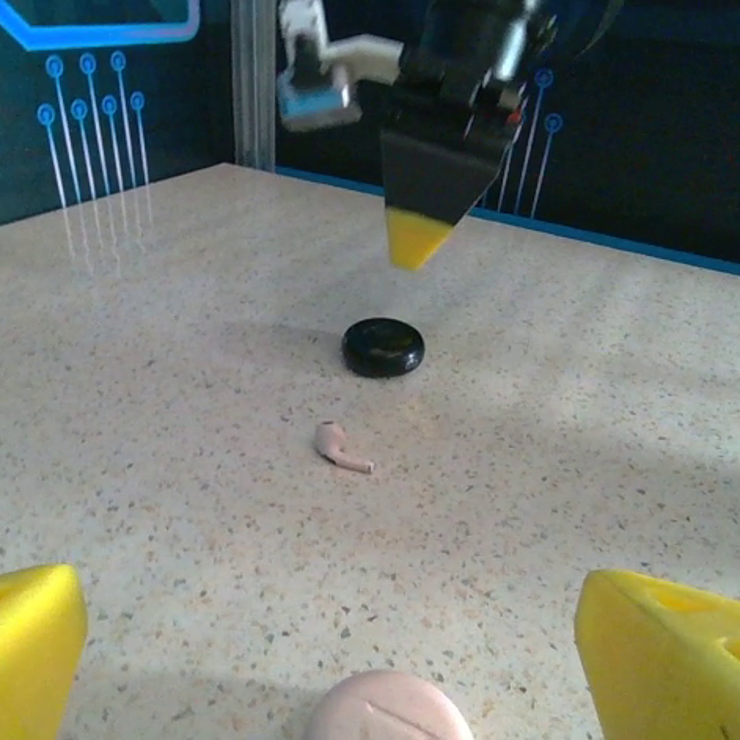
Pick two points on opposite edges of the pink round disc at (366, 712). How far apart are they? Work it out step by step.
True size ≈ 4.1 cm
Endpoints: (315, 712), (459, 712)
Apparent size = 459 - 315 = 144 px
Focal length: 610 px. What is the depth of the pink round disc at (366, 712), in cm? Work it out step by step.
Distance from the camera = focal length * true size / apparent size = 610 * 4.1 / 144 = 17.4 cm
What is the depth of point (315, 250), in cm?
52.9
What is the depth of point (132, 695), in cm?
19.4
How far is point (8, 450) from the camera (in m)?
0.29
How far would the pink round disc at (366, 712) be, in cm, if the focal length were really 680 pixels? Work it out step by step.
Distance from the camera = focal length * true size / apparent size = 680 * 4.1 / 144 = 19.4 cm
